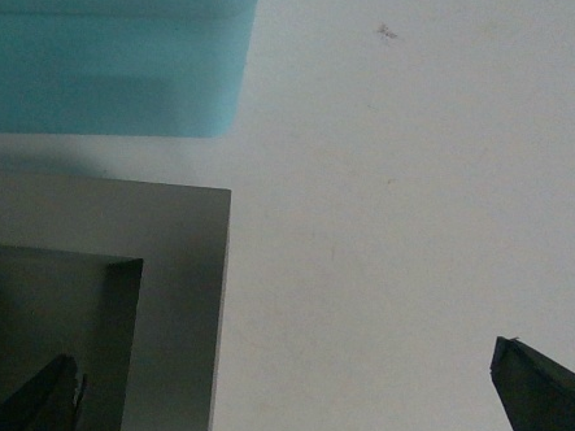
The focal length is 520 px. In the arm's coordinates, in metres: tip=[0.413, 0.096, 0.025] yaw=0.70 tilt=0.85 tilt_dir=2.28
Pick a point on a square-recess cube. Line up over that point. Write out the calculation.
Square-recess cube: pixel (177, 316)
Spot straight below the gripper: (242, 390)
Error right in the image ≈ -0.019 m
Error up in the image ≈ 0.013 m
Image right, in the arm's axes = (cos(yaw), sin(yaw)) = (cos(0.70), sin(0.70)) = (0.765, 0.644)
Image up, in the arm's axes = (-sin(yaw), cos(yaw)) = (-0.644, 0.765)
Move = error right × image right + error up × image up = -0.019 × (0.765, 0.644) + 0.013 × (-0.644, 0.765) = (-0.023, -0.002) m
Goal = tip + move = (0.413, 0.096) + (-0.023, -0.002) = (0.390, 0.094) m
Distance to move = √((-0.023)² + (-0.002)²) = 0.023 m
Lined up already (within 0.02 m)? 0.023 ≥ 0.02, so no
